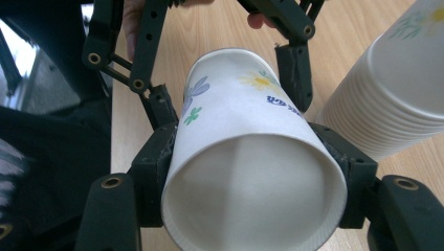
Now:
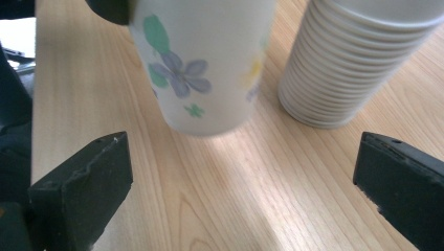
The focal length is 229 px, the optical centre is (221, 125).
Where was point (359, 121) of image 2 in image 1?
[387, 164]
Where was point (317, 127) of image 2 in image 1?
hidden
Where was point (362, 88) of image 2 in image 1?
[391, 146]
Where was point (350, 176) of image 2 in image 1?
hidden
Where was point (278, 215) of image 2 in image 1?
hidden
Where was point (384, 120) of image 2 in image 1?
[413, 167]
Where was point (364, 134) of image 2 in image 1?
on the gripper
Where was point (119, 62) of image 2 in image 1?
[181, 70]
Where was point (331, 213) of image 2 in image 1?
[338, 241]
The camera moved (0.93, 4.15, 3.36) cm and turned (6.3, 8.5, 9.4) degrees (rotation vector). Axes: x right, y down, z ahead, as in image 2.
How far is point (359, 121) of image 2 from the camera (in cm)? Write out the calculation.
Same point in image 1: (387, 164)
Lens distortion: small
Without the rotation = (387, 164) rotated by (-6.3, -8.5, -9.4) degrees = (348, 162)
Shift in y = 162 - 121 = 41 px
Pixels from centre = 162 - 125 = 37 px
Depth = (focal length · move down - pixels from centre · move ahead) / shift = (229 · 4.15 - 37 · 3.36) / 41 = (950.35 - 124.32) / 41 = 826.03 / 41 = 20.1 cm
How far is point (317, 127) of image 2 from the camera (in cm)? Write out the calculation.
Same point in image 1: hidden, so can't triangulate
Depth by eye ≈ 19.5 cm
